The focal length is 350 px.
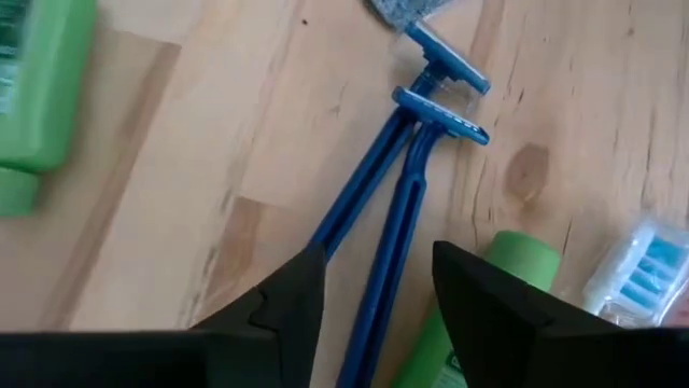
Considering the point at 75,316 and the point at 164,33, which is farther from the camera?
the point at 164,33

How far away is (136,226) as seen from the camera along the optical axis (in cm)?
13.0

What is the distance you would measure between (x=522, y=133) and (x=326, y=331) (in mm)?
108

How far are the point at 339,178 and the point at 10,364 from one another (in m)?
0.11

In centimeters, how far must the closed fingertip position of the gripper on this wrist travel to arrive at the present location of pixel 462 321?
3.2

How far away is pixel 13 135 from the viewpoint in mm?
115

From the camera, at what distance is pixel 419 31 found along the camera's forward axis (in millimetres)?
128

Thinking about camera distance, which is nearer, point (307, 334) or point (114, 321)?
point (307, 334)

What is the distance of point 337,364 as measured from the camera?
122mm

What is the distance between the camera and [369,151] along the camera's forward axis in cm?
13.2

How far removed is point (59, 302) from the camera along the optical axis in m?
0.12

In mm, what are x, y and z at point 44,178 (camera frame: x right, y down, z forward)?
(-117, -6, 133)

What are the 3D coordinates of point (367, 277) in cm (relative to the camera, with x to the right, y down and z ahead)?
(0.6, 3.0, 12.8)

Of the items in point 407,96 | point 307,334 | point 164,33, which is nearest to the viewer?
point 307,334

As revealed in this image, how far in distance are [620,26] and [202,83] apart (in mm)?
179

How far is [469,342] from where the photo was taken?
0.265 feet

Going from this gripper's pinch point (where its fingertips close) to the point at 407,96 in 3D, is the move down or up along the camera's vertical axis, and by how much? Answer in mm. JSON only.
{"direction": "up", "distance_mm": 53}

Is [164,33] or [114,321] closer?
[114,321]

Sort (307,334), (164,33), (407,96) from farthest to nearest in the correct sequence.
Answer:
(164,33) → (407,96) → (307,334)

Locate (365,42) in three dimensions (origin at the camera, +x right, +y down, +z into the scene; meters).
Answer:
(0.006, -0.064, 0.146)

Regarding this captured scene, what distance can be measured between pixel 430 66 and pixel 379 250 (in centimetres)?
7.3

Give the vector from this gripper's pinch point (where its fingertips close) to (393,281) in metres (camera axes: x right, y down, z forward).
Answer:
(0.004, 0.012, 0.012)

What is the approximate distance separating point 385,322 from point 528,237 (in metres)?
0.06

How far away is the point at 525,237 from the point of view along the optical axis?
0.370 feet

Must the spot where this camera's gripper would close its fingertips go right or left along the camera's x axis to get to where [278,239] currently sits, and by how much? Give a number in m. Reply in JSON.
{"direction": "left", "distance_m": 0.038}

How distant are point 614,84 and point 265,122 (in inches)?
5.71

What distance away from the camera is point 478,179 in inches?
5.35
